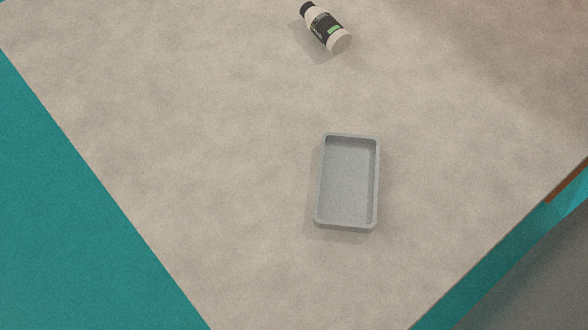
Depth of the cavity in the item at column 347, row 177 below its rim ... 1.4 cm
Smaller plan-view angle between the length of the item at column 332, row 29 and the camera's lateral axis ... 55°
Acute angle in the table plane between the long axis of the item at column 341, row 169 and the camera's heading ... 8°
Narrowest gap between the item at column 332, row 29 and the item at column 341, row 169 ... 16.1 cm
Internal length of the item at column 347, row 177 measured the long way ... 14.0 cm
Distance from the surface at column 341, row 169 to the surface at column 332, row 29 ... 24.8 cm
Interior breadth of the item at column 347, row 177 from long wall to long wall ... 7.7 cm
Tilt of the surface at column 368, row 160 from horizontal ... 0°
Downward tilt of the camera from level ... 61°
